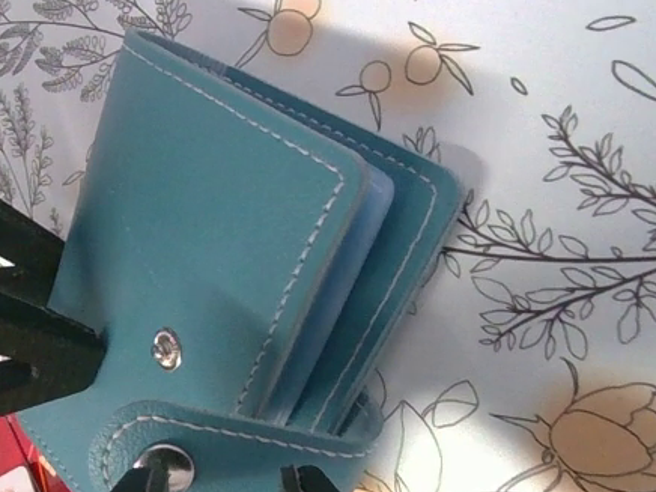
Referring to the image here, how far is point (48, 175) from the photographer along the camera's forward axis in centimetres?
17.2

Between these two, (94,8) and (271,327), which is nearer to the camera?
(271,327)

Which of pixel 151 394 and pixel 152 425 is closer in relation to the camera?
pixel 152 425

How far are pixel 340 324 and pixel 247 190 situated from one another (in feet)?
0.093

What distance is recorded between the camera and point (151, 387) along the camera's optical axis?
129mm

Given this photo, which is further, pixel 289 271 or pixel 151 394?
pixel 151 394

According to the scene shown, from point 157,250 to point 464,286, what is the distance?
0.057m

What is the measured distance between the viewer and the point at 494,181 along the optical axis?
11.1 cm

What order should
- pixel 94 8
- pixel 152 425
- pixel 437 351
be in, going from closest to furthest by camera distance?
pixel 152 425, pixel 437 351, pixel 94 8

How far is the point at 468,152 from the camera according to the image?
0.370 ft

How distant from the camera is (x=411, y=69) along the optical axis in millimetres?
118

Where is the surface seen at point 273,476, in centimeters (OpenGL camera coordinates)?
(-0.9, -3.7, -10.3)

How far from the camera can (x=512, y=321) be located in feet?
0.358

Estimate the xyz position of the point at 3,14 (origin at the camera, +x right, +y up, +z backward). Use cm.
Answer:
(-9.7, 7.0, -18.3)

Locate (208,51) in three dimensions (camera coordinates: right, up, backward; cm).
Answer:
(-2.7, 4.3, -14.1)

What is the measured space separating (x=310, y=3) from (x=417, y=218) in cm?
5.0

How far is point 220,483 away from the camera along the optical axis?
0.331 ft

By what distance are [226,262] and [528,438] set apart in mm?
57

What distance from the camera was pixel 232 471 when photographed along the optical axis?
0.101 m

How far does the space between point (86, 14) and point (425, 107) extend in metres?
0.099

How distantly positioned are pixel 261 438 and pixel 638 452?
0.055m

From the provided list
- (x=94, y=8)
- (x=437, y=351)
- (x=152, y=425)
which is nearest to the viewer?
(x=152, y=425)

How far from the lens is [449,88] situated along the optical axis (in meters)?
0.114
